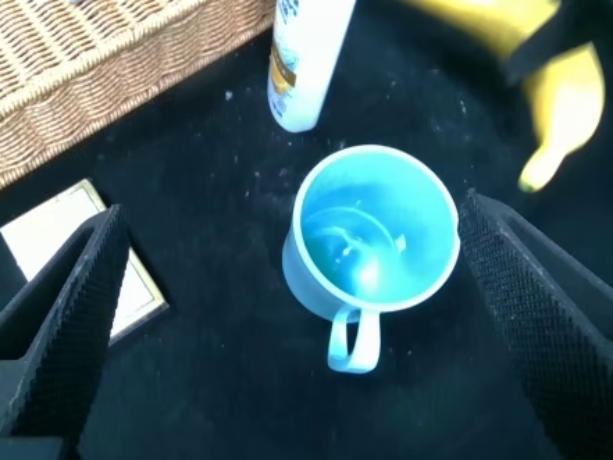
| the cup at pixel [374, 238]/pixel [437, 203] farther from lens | the cup at pixel [374, 238] |
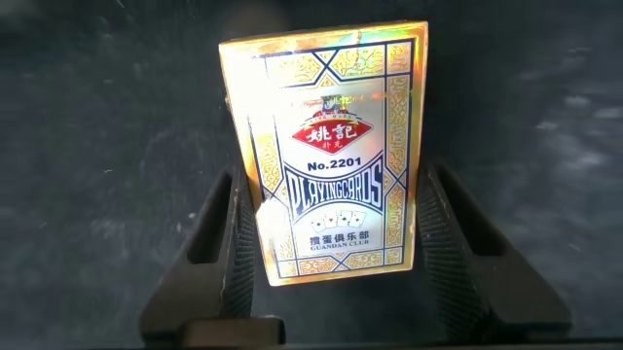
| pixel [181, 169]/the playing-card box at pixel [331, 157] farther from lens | pixel [181, 169] |
